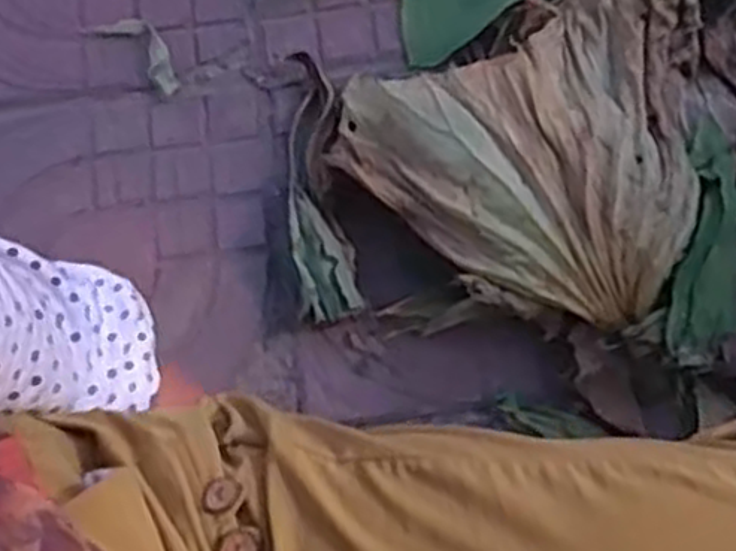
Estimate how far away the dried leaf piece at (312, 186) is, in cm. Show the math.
Endpoints: (297, 52), (334, 321)
Actual span ≈ 22.7 cm
Span in the image = √((334 - 297)² + (321 - 52)²) = 272 px
Focal length ≈ 1010 px
Distance = focal length × actual span / span in the image = 1010 × 22.7 / 272 = 84.3 cm
